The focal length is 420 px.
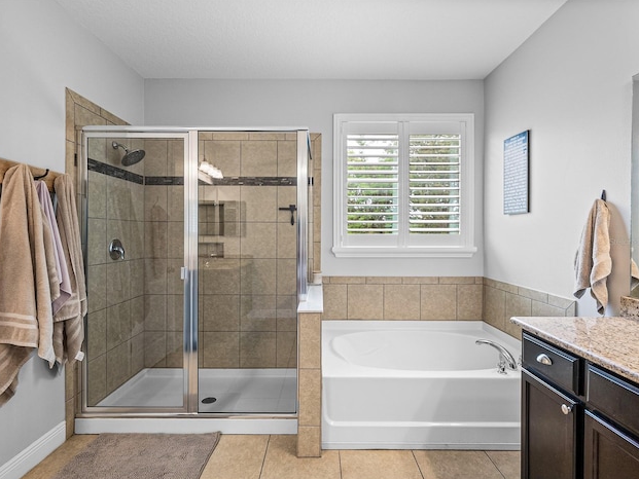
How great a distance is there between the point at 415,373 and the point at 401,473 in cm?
53

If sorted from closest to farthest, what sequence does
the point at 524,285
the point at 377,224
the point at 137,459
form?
the point at 137,459, the point at 524,285, the point at 377,224

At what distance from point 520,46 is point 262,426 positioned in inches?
119

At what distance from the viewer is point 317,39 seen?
109 inches

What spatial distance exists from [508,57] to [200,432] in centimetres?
330

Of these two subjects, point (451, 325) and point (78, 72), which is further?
point (451, 325)

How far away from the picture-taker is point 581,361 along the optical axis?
142 centimetres

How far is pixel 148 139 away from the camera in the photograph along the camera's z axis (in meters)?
2.58

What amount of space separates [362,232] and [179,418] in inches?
75.2

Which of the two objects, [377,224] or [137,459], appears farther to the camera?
[377,224]

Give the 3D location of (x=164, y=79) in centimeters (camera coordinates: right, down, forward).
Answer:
(-129, -133, 350)

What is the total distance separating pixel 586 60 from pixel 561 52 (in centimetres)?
26

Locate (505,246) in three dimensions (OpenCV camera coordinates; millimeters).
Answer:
(1381, 50, 3132)

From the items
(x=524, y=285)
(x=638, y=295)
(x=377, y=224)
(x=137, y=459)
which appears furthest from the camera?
(x=377, y=224)

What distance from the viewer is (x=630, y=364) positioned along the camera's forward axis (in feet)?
4.02

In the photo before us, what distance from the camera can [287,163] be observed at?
8.46ft

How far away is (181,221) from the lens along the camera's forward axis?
2582 mm

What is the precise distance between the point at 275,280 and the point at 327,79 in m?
1.82

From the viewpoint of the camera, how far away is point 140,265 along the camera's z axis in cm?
262

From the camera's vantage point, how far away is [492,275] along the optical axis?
335cm

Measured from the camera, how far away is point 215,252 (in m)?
2.60

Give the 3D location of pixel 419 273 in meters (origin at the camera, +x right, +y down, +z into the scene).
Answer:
(0.83, 0.29, 3.52)

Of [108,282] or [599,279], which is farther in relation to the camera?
[108,282]
